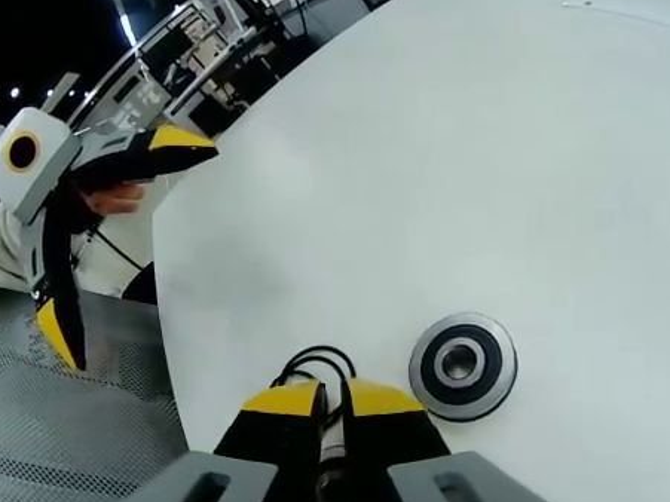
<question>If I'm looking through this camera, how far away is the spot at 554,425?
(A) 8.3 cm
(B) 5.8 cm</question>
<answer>A</answer>
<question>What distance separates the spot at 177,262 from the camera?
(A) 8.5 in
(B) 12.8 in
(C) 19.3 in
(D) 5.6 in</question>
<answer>B</answer>
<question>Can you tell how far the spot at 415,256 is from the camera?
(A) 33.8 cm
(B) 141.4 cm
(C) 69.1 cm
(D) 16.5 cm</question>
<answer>D</answer>
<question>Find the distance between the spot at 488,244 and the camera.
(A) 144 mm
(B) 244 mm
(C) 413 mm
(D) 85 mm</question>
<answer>A</answer>
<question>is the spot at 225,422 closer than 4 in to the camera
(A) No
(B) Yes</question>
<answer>A</answer>
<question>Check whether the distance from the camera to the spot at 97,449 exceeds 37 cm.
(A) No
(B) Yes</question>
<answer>A</answer>
